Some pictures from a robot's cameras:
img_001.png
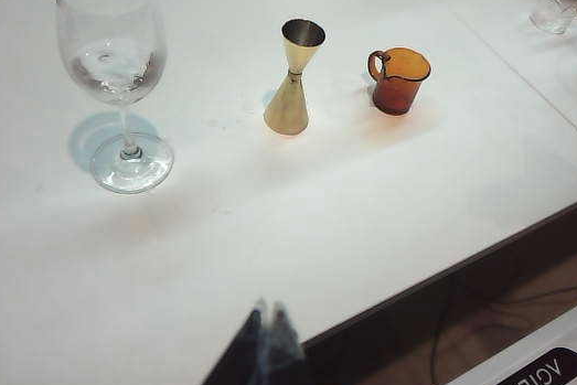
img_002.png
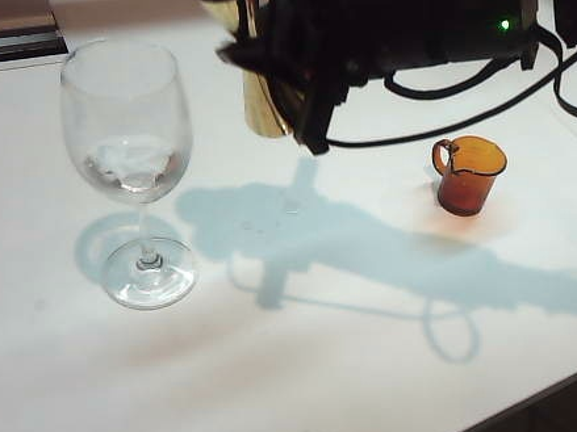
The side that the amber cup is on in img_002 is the right.
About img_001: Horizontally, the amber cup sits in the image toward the right.
